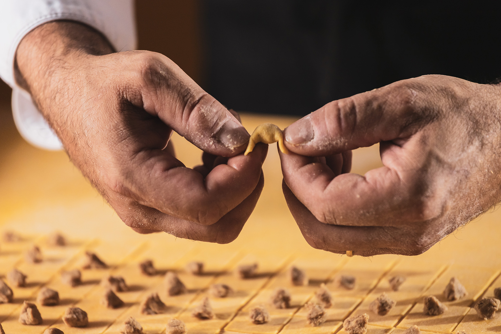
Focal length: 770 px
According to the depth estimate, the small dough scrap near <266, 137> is 404 millimetres from the camera.
